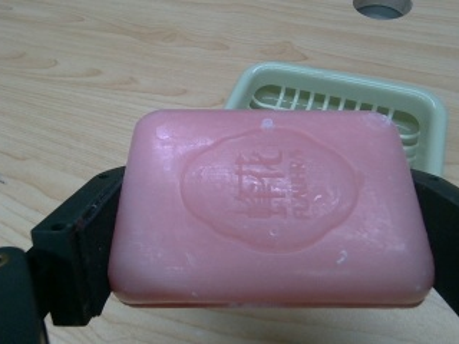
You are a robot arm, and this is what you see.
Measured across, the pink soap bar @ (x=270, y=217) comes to 5 centimetres.
